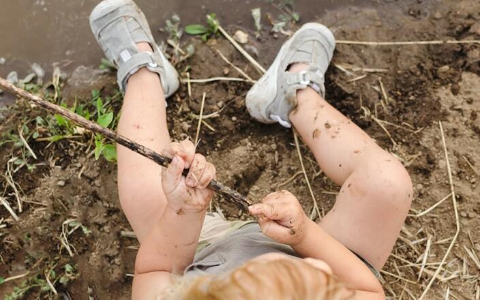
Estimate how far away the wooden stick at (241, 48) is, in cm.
227.5
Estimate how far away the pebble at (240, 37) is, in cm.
229.7
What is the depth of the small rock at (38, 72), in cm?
224.6
